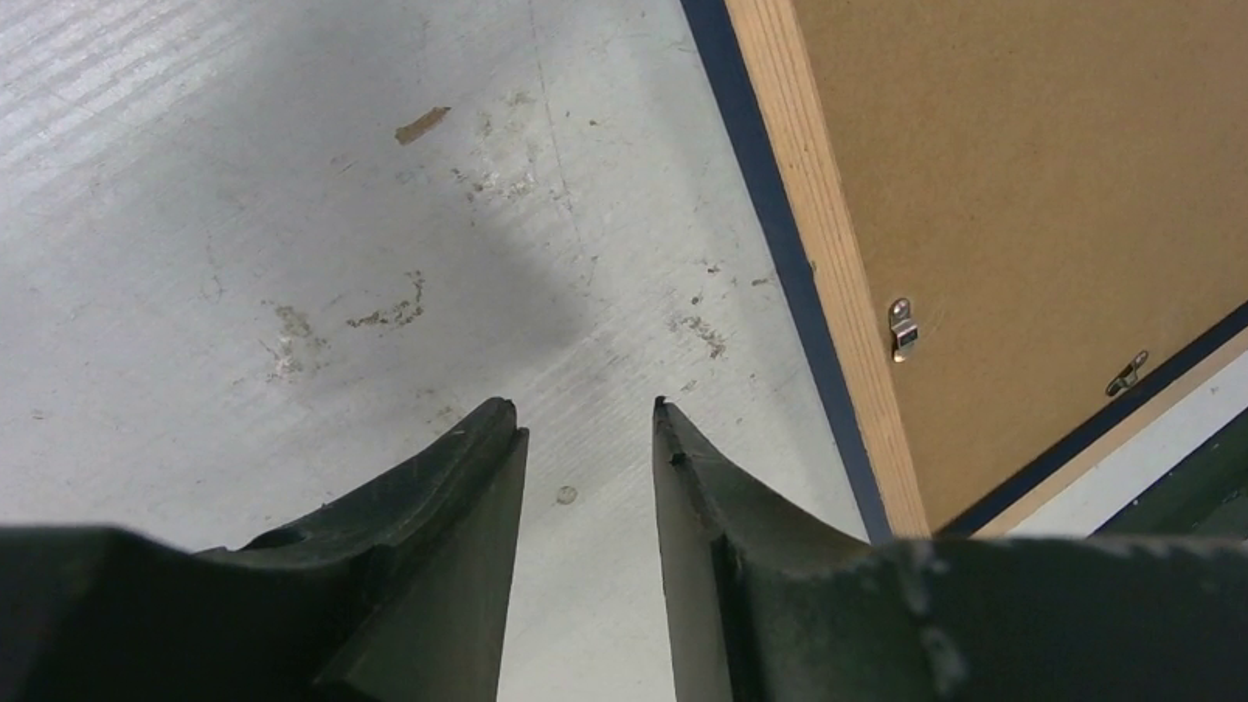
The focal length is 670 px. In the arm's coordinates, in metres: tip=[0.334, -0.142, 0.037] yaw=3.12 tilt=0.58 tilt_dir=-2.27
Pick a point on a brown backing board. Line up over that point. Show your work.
Brown backing board: at (1028, 89)
Spot straight below the gripper: (544, 359)
Offset right in the image ≈ 0.143 m
Offset up in the image ≈ 0.062 m
Image right, in the arm's axes = (cos(yaw), sin(yaw)) = (cos(3.12), sin(3.12)) = (-1.000, 0.022)
Image up, in the arm's axes = (-sin(yaw), cos(yaw)) = (-0.022, -1.000)
Move = offset right × image right + offset up × image up = 0.143 × (-1.000, 0.022) + 0.062 × (-0.022, -1.000) = (-0.144, -0.059) m
Goal = tip + move = (0.334, -0.142) + (-0.144, -0.059) = (0.190, -0.201) m
Distance to move = √((-0.144)² + (-0.059)²) = 0.156 m
Lined up already (within 0.02 m)? 0.156 ≥ 0.02, so no
